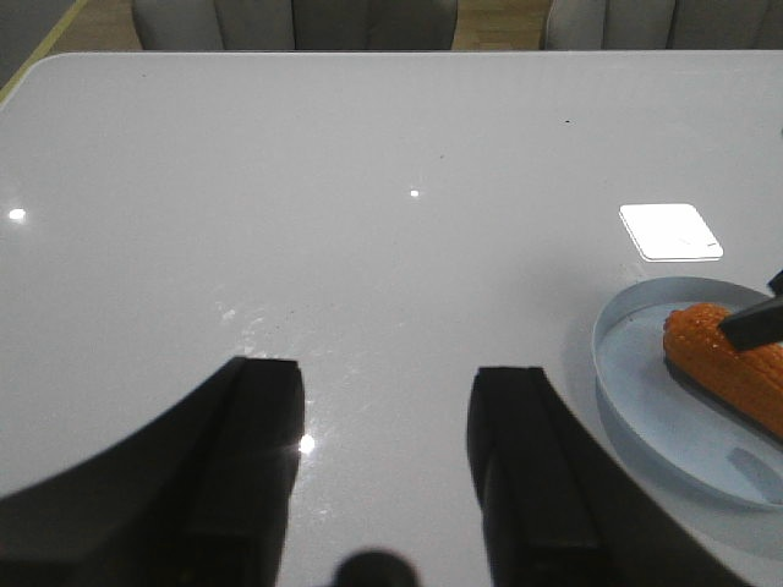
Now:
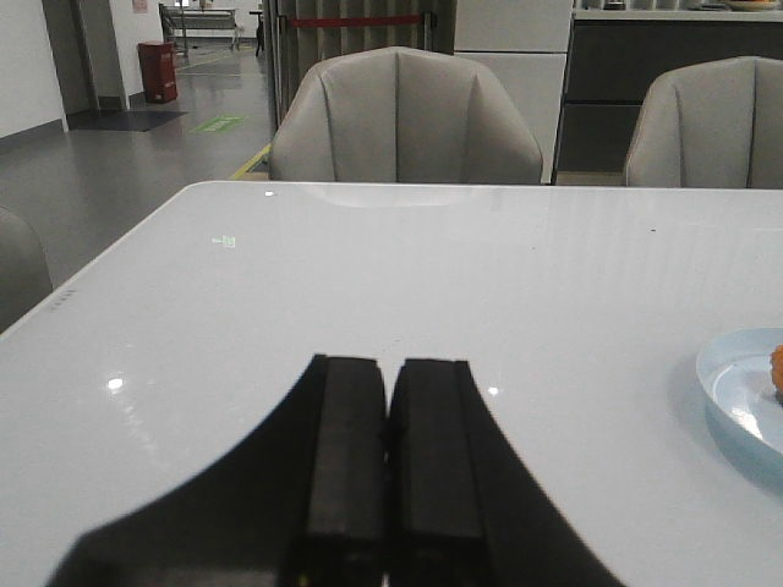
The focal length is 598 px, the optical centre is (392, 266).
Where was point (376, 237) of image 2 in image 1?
[270, 144]
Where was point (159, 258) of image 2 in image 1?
[13, 189]
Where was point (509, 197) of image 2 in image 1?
[420, 71]
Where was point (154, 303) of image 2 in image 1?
[14, 266]
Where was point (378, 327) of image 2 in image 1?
[275, 287]
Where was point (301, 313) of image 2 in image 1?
[188, 272]
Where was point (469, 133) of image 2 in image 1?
out of view
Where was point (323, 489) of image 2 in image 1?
on the gripper
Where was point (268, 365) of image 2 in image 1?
[154, 354]
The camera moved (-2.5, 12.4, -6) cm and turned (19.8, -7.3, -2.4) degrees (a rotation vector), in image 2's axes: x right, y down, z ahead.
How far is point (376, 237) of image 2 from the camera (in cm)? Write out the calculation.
Match in image 1: (270, 144)
Lens distortion: small
Corrected for the turn = (270, 144) rotated by (-19.8, 7.3, 2.4) degrees = (350, 350)
Shift in y = 350 - 237 = 113 px
Pixels from centre = 350 - 266 = 84 px
Depth = (focal length × move down - pixels from centre × move ahead) / shift = (598 × 12.4 - 84 × (-6)) / 113 = (7415.2 - (-504)) / 113 = 7919.2 / 113 = 70.1 cm
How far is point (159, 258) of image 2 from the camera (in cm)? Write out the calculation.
Match in image 1: (13, 189)
Lens distortion: small
Corrected for the turn = (13, 189) rotated by (-19.8, 7.3, 2.4) degrees = (108, 383)
Shift in y = 383 - 258 = 125 px
Pixels from centre = 383 - 266 = 117 px
Depth = (focal length × move down - pixels from centre × move ahead) / shift = (598 × 12.4 - 117 × (-6)) / 125 = (7415.2 - (-702)) / 125 = 8117.2 / 125 = 64.9 cm
